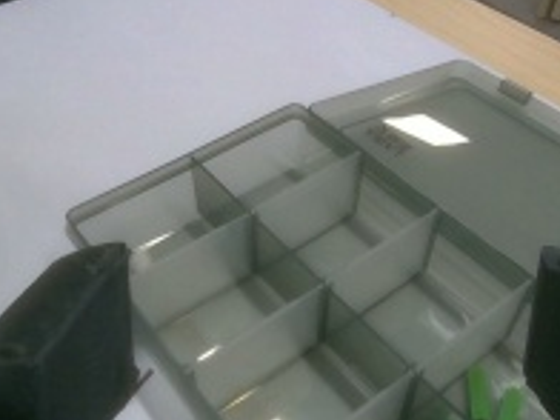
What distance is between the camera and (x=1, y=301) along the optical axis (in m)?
0.283

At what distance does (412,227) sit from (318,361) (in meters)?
0.069

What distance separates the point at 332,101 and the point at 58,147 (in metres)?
0.160

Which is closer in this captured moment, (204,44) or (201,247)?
(201,247)

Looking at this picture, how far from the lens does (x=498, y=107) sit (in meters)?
0.373

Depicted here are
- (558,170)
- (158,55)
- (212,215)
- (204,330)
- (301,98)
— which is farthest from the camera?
(158,55)

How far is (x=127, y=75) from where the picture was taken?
410 mm

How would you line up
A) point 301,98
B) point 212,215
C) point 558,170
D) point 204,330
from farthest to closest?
point 301,98 > point 558,170 > point 212,215 > point 204,330

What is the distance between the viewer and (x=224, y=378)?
0.753 feet

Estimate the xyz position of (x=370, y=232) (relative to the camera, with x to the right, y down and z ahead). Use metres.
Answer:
(0.045, 0.012, 0.311)

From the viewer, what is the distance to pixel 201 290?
0.895 feet

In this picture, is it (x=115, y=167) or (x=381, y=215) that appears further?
(x=115, y=167)

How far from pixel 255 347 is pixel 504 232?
0.148m

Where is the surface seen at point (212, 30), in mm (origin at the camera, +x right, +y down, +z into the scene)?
(-48, -128, 449)

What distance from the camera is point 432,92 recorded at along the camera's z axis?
37.5cm

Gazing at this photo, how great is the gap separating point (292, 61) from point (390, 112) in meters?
0.093

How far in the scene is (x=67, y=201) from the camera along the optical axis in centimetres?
32.9

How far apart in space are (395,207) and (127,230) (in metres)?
0.126

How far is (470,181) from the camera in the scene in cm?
33.1

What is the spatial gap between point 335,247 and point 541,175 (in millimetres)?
123

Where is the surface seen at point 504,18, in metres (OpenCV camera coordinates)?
(0.176, -0.150, 0.496)

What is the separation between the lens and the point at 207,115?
381mm
